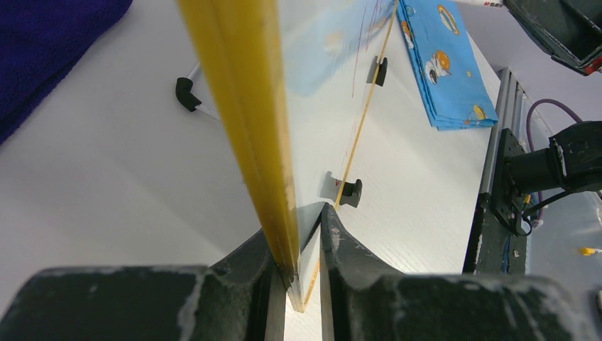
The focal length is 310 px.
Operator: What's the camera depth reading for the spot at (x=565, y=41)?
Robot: It's roughly 24.2 cm from the lens.
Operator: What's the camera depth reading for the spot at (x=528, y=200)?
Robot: It's roughly 51.6 cm from the lens.
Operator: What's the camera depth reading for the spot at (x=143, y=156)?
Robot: It's roughly 19.8 cm from the lens.
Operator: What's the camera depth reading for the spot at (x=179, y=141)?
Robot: It's roughly 21.5 cm from the lens.
